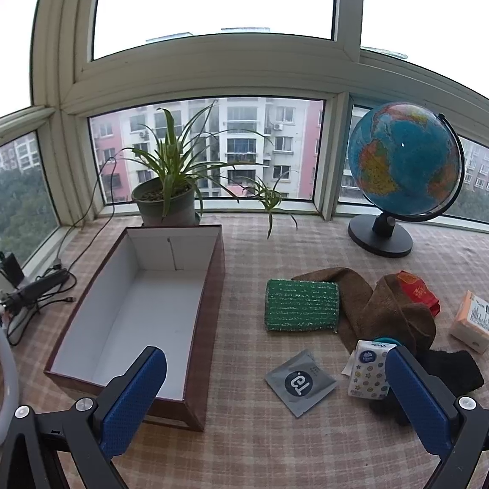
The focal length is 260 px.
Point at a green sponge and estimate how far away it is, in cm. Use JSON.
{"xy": [301, 305], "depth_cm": 39.7}
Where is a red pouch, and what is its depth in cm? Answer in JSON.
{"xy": [417, 289], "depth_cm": 41.3}
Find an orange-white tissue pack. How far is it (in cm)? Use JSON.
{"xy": [474, 321], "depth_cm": 36.1}
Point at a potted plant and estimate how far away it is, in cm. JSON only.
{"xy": [167, 199], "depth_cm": 40.0}
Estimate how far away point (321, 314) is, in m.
0.394
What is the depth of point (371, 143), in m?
0.411
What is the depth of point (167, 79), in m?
0.412
